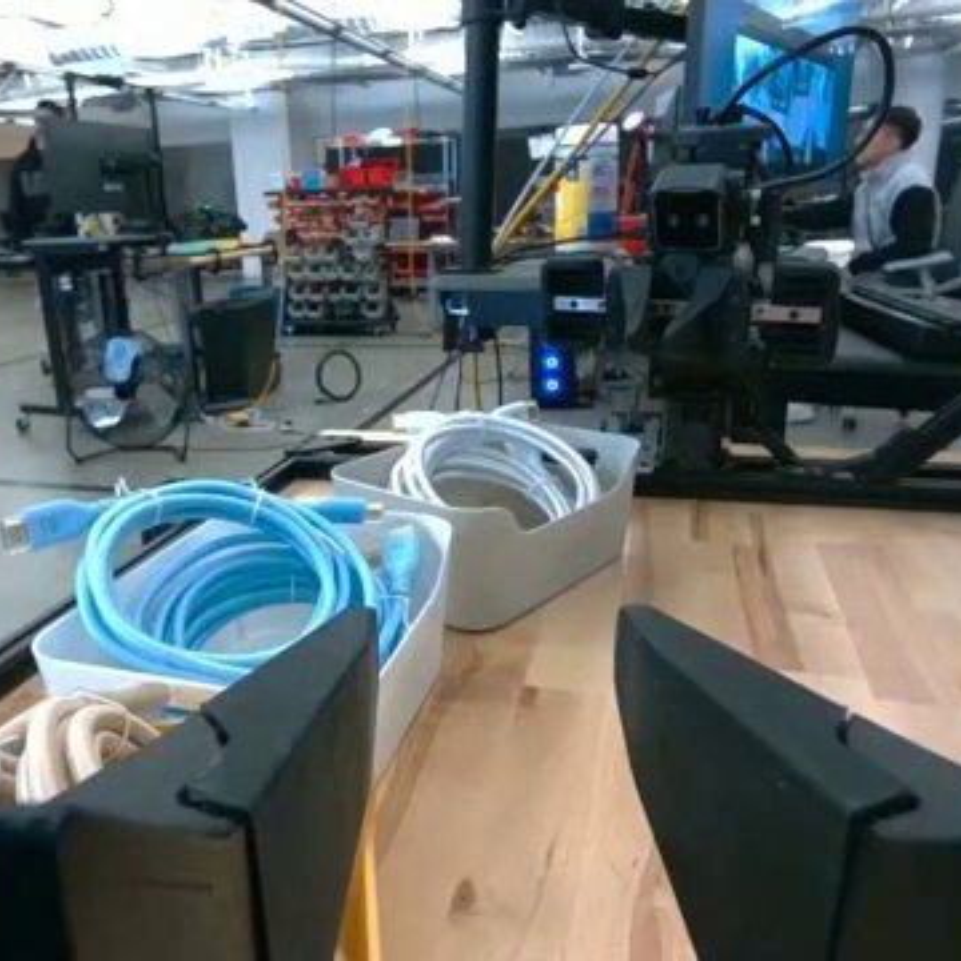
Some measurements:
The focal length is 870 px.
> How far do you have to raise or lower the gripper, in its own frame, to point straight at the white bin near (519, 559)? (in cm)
Down by 11.8 centimeters.
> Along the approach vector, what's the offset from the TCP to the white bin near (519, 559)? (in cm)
28.1 centimeters.
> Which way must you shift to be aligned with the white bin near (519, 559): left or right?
Right.
